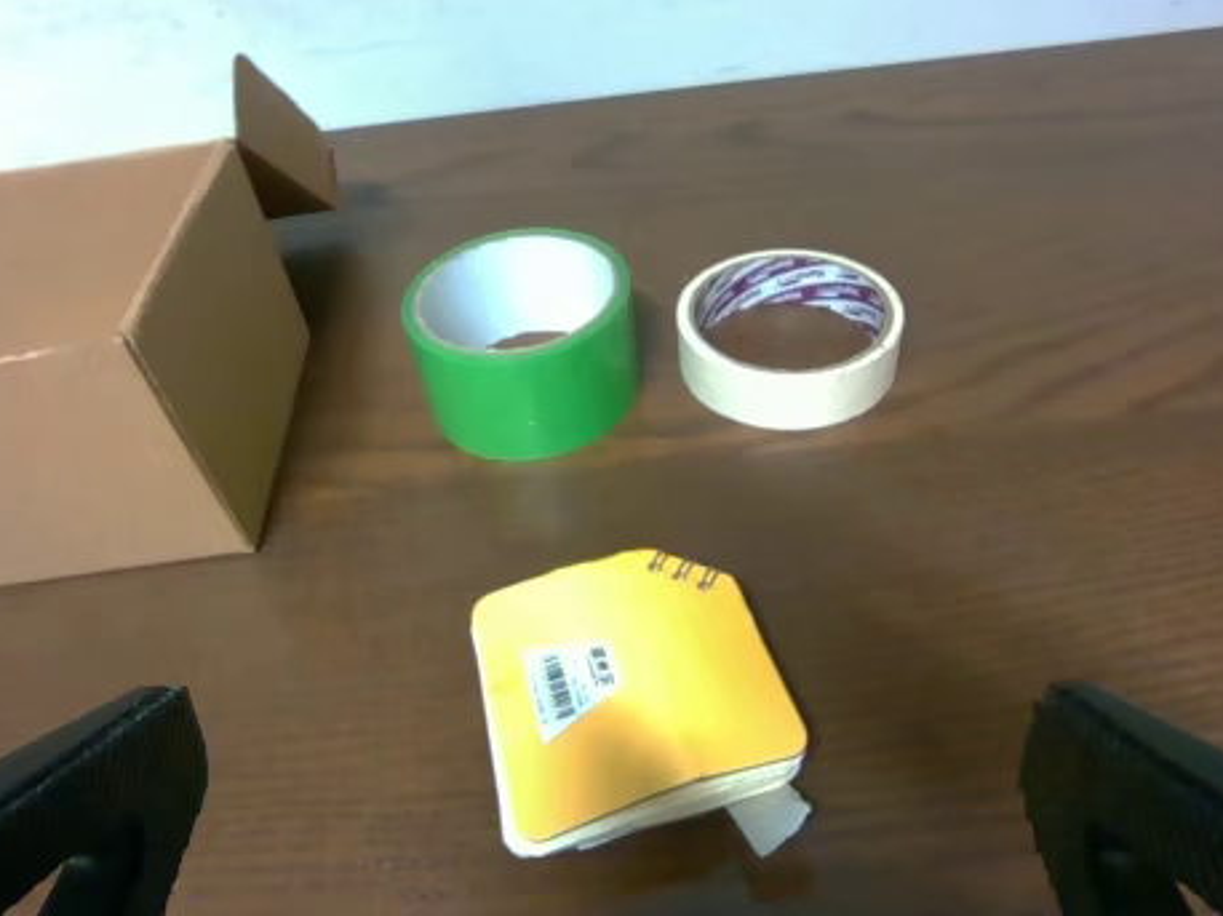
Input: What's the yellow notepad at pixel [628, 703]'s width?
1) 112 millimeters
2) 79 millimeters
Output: 2
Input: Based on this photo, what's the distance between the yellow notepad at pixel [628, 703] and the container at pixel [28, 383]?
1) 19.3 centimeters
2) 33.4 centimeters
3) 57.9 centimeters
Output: 1
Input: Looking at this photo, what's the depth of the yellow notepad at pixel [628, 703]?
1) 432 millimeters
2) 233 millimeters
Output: 2
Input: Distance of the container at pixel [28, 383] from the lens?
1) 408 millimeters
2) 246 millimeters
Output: 2
